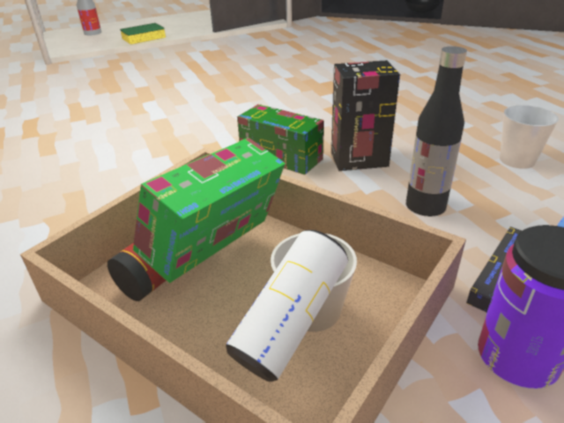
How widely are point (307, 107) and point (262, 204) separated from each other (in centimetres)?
48.5

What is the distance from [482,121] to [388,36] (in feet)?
1.980

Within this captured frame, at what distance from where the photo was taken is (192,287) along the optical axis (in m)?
0.579

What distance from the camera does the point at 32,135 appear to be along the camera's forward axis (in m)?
0.945

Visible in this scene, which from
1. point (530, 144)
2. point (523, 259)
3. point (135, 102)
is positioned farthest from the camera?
point (135, 102)

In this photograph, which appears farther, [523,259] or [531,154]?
[531,154]

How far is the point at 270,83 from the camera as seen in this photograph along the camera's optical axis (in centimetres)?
113.9

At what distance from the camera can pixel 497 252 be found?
23.09 inches

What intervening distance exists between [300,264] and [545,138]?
0.547 m

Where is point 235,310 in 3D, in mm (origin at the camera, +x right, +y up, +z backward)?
(-54, -115, -547)

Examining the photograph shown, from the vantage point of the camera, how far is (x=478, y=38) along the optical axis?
4.539 feet

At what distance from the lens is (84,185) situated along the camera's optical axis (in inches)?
30.90

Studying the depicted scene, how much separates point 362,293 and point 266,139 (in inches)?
13.50

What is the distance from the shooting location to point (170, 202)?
1.522 feet

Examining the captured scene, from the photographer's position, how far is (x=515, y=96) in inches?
40.62

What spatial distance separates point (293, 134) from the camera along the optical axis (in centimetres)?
75.8

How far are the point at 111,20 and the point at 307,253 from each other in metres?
1.576

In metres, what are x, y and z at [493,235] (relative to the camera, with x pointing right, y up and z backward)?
(0.291, -0.033, -0.648)

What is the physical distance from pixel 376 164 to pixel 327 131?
0.161m

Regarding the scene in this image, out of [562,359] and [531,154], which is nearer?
[562,359]

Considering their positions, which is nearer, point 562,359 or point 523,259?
point 523,259

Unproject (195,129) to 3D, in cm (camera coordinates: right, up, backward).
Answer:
(-17.4, 16.5, -94.6)

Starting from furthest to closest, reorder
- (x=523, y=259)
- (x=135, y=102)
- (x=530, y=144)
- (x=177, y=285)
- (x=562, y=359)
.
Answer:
(x=135, y=102)
(x=530, y=144)
(x=177, y=285)
(x=562, y=359)
(x=523, y=259)
